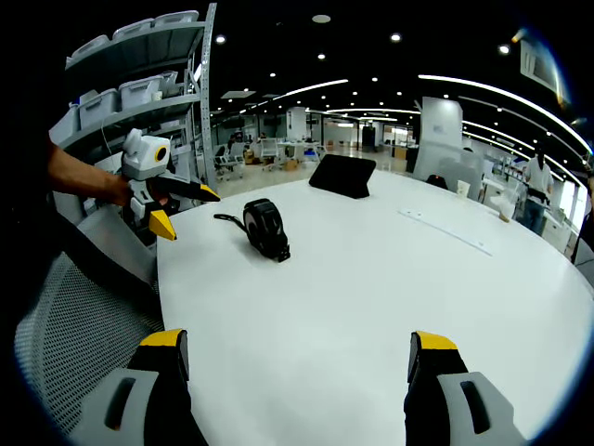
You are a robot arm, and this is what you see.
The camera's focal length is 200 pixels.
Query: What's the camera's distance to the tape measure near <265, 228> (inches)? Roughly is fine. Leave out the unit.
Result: 12
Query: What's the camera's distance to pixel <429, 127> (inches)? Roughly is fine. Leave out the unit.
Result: 136
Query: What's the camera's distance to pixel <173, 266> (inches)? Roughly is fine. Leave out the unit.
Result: 12
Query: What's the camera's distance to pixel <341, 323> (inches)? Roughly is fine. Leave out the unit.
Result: 8
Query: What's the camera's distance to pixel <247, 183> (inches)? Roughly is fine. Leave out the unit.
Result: 133
